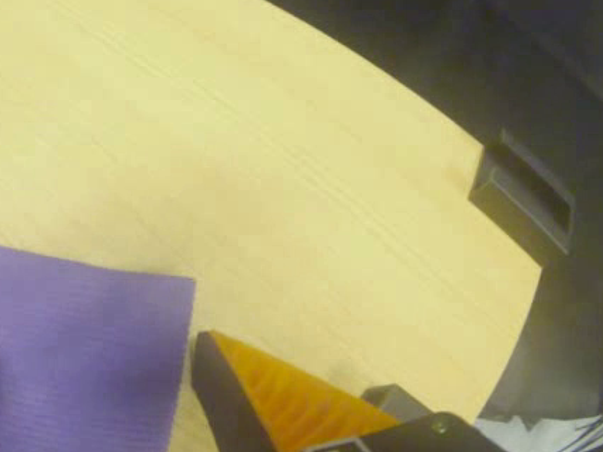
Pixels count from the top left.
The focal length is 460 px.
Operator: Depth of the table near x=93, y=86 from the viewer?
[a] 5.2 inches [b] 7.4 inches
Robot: b
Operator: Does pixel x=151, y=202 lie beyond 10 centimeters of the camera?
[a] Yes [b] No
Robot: a
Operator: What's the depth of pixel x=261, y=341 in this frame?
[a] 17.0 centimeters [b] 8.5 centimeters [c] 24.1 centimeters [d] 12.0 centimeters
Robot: a
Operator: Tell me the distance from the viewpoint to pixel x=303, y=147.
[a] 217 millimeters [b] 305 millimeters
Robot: a
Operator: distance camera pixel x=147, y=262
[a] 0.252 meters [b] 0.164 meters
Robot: b
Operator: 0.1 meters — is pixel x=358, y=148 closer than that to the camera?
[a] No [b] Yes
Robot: a
